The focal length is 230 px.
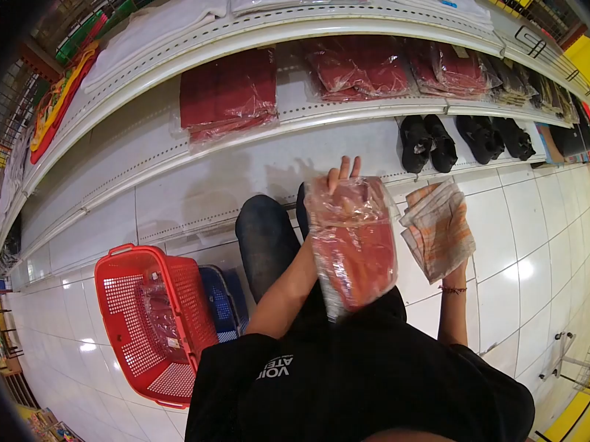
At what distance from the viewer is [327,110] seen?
16.06 inches

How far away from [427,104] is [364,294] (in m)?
0.442

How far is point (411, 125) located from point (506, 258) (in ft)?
2.741

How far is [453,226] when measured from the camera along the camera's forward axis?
364 mm

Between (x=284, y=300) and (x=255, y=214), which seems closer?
(x=284, y=300)

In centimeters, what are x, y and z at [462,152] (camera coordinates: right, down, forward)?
(61.4, -26.5, 65.4)

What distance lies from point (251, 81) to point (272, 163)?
0.343 m

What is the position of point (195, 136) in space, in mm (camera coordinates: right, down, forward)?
(-197, -164, 393)

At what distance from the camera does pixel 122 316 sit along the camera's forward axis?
0.468 m

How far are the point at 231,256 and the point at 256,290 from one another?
370mm

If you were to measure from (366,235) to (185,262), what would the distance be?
436 millimetres

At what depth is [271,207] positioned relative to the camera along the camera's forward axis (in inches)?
21.61

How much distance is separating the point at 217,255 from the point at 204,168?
343 mm

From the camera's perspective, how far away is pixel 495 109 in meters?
0.400

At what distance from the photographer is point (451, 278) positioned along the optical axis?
35.8 cm

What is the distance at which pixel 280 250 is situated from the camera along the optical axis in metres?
0.517

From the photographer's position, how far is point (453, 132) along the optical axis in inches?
26.08

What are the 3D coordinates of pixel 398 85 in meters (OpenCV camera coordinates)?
(0.198, -0.276, 0.362)

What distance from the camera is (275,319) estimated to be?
0.358 meters
